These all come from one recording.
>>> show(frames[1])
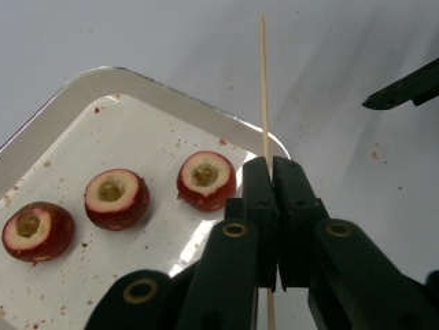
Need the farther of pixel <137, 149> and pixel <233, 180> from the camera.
pixel <137, 149>
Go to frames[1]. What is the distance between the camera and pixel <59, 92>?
approx. 0.184 m
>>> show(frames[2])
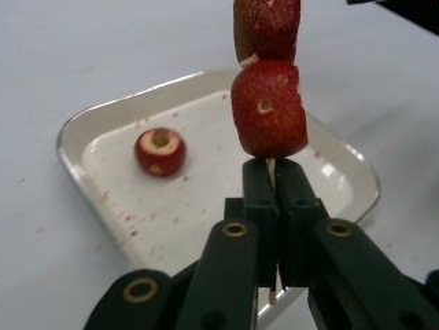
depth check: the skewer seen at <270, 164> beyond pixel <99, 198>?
no
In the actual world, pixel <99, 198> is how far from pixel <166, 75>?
approx. 0.129 m
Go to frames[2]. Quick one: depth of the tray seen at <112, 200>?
approx. 0.165 m
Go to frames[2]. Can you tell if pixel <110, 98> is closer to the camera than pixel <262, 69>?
no
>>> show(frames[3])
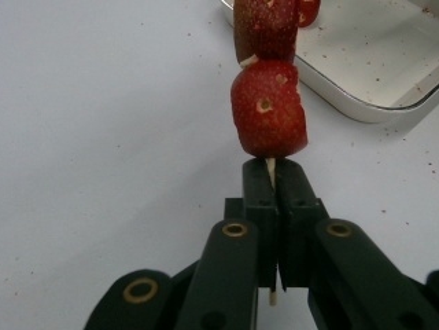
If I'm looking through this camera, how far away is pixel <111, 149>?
approx. 0.148 m
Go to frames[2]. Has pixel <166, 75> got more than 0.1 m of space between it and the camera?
yes
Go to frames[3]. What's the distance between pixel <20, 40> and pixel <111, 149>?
approx. 0.103 m
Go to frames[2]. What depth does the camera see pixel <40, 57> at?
approx. 0.243 m
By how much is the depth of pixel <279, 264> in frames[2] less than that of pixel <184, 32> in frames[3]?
0.116 m
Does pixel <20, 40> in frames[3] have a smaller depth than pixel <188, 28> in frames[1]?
yes
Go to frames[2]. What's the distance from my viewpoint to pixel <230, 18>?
approx. 0.332 m
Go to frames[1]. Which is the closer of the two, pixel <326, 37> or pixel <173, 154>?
pixel <173, 154>
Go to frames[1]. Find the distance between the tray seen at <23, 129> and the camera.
approx. 0.174 m
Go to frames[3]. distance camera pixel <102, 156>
approx. 0.146 m
